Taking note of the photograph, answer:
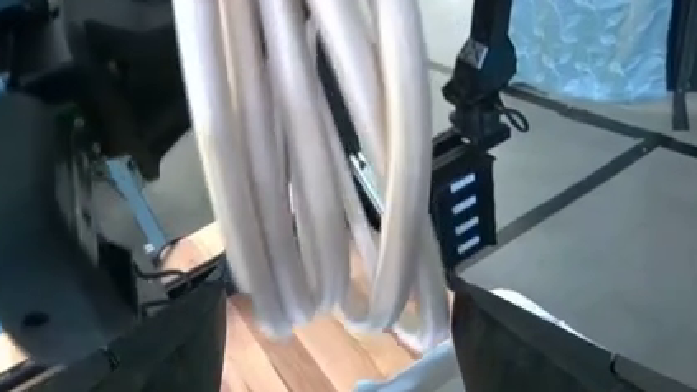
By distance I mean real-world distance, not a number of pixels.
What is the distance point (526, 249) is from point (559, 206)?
0.896ft

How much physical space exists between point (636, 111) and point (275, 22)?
2752mm

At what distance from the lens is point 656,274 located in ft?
5.597

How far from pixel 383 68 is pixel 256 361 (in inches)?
23.37

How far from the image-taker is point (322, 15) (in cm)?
9.1

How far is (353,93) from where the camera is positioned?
0.093 m

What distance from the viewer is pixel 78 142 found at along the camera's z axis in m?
0.132

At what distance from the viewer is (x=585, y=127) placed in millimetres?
2471

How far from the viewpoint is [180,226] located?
2.422 meters

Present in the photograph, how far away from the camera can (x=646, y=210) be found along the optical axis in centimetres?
196.0

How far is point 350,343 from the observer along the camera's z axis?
0.626 m

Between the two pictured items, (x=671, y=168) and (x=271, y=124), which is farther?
(x=671, y=168)

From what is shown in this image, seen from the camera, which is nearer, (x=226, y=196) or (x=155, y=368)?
(x=155, y=368)

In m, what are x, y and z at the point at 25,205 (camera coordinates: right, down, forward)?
(-0.061, 0.002, 0.095)

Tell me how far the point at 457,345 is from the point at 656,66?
8.794ft

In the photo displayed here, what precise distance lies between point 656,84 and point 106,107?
106.86 inches

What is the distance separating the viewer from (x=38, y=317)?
0.112m

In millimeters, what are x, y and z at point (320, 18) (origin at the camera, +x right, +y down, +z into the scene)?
(-5, -30, 91)

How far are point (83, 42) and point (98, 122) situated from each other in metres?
0.023

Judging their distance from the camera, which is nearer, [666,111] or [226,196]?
[226,196]

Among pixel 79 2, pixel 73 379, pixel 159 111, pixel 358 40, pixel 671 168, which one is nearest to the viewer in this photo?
pixel 73 379

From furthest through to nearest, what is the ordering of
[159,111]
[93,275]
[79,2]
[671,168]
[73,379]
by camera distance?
1. [671,168]
2. [159,111]
3. [79,2]
4. [93,275]
5. [73,379]

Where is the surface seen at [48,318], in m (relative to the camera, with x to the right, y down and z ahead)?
(-0.068, 0.028, 0.114)
